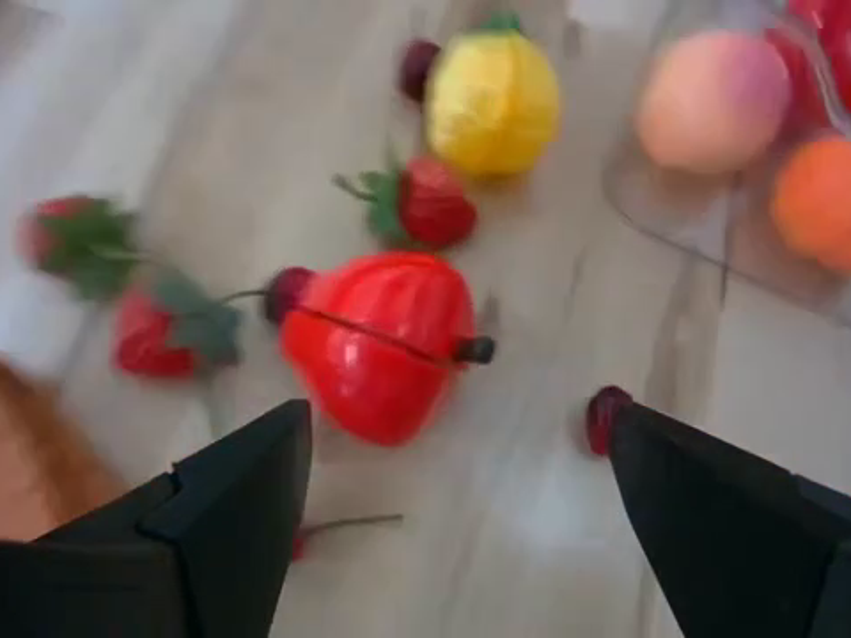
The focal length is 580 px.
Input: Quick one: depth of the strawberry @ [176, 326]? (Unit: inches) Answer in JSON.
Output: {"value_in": 7.2}
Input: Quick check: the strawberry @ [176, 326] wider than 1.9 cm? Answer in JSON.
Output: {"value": true}
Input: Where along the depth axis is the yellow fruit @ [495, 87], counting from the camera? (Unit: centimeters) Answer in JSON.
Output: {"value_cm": 20.0}
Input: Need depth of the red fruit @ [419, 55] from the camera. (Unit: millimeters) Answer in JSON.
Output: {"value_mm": 233}
